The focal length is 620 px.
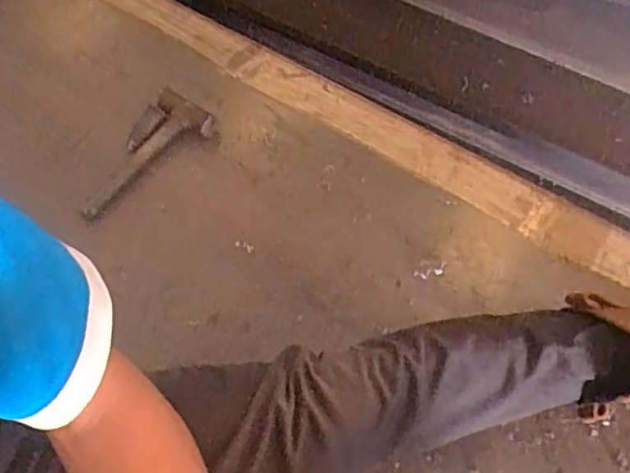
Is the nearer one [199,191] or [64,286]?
[64,286]

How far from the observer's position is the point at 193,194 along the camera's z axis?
83.2 cm

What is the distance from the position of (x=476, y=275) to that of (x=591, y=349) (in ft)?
0.735

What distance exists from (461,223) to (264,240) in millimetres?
257

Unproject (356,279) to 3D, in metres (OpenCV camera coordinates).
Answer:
(0.051, 0.053, 0.768)

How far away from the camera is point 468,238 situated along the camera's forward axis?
2.620 feet

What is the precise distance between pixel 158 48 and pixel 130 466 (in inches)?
28.42

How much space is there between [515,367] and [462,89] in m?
0.963

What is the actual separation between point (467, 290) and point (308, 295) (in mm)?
198

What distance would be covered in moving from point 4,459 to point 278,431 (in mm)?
195

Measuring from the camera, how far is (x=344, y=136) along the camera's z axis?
88.3 cm

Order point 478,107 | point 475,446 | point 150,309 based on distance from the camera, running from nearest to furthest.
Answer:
point 475,446, point 150,309, point 478,107

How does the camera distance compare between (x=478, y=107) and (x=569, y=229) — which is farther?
(x=478, y=107)

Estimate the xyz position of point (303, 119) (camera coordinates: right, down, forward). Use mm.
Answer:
(-17, -168, 898)

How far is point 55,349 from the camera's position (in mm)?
340

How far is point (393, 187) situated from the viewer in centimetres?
84.3

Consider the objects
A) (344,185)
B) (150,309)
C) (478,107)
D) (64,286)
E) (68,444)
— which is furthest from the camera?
(478,107)

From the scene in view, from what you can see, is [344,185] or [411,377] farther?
[344,185]

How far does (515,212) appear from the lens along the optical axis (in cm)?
81.3

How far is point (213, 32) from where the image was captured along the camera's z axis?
0.987 m

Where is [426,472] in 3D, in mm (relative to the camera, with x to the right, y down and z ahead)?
(118, 249, 654)

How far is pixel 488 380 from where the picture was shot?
0.542m

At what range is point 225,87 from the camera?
0.912 meters
